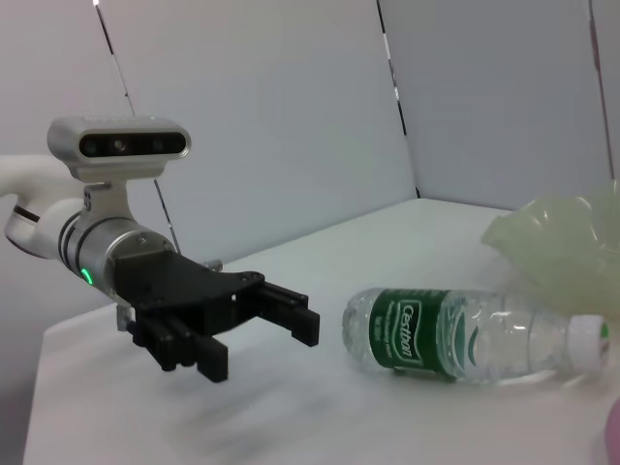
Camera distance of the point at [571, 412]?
13.8 inches
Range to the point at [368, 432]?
15.1 inches
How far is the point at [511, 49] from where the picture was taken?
26.7 inches
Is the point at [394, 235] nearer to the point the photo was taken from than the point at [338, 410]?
No
